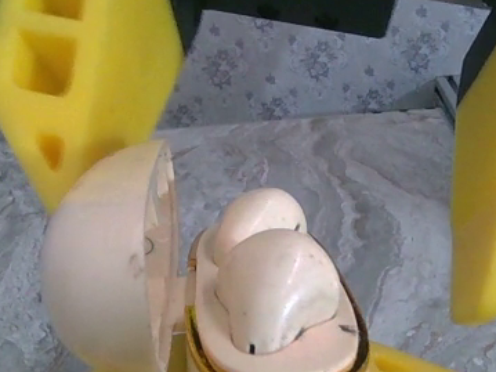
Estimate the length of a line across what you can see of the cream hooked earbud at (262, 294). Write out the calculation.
Real span ≈ 1.4 cm
Edge pixels: (228, 316), (326, 255)
Span in the image = √((326 − 228)² + (316 − 255)²) = 115 px
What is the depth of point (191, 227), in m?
0.44
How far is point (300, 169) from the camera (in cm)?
50.0
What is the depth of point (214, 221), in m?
0.45
